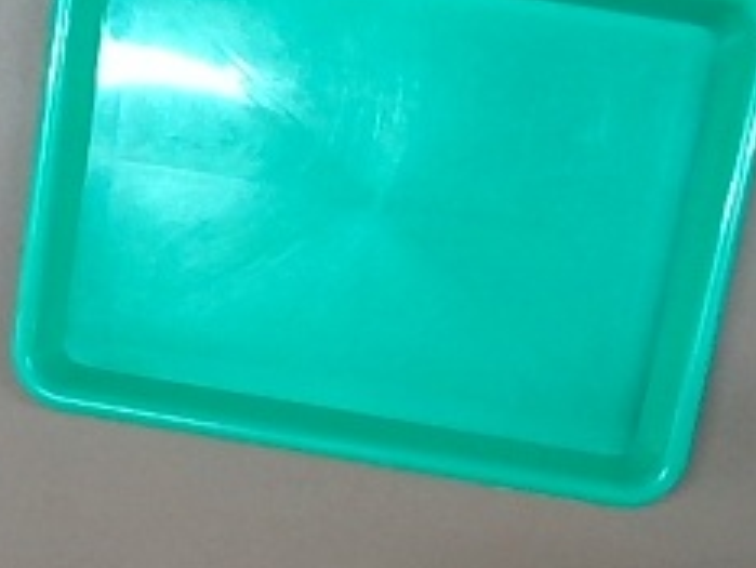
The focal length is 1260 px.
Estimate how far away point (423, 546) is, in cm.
65.6
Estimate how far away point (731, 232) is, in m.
0.591
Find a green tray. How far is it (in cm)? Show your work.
Position in the image: (387, 193)
Opposite edges: (41, 134), (732, 249)
Size in pixels = sqrt((732 - 41)**2 + (249 - 134)**2) = 701 px
Real size ~ 33.5 cm
Distance from the camera = focal length * real size / size in pixels = 1260 * 33.5 / 701 = 60.2 cm
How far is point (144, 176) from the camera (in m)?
0.628
